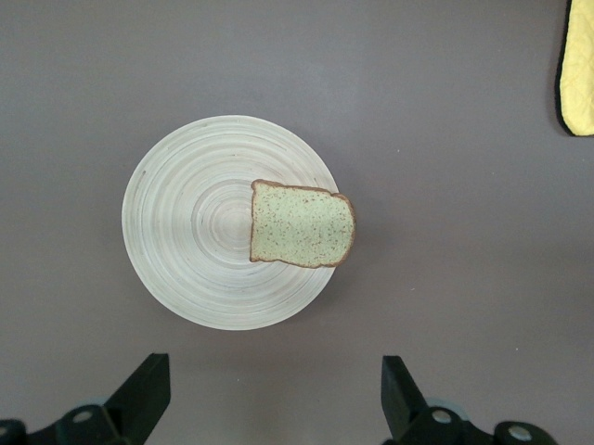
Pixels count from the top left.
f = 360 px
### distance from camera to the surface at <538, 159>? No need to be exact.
About 520 millimeters

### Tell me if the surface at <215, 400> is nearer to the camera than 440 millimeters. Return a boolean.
False

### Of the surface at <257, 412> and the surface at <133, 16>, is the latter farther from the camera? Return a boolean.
False

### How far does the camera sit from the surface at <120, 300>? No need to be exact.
About 538 millimeters

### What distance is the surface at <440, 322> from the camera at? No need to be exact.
About 566 millimeters

